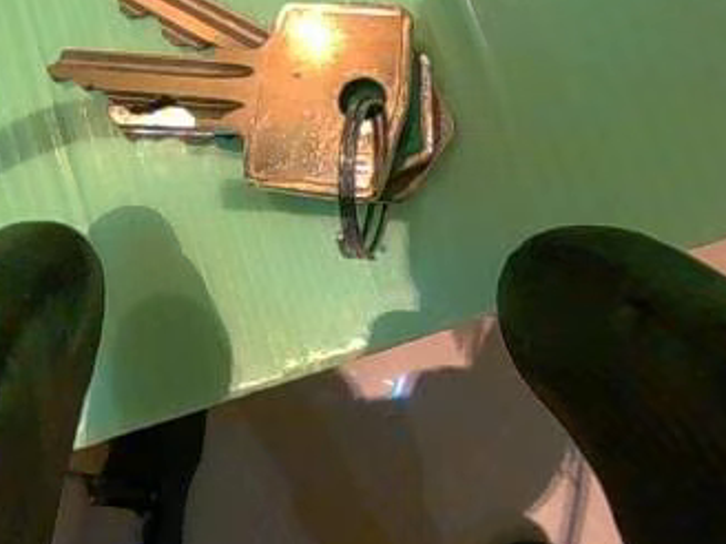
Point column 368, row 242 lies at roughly 11.9 cm from the camera.
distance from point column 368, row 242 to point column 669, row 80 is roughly 4.5 cm
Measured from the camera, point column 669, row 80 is 12.1 cm away.
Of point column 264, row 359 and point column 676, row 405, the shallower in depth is point column 676, row 405.
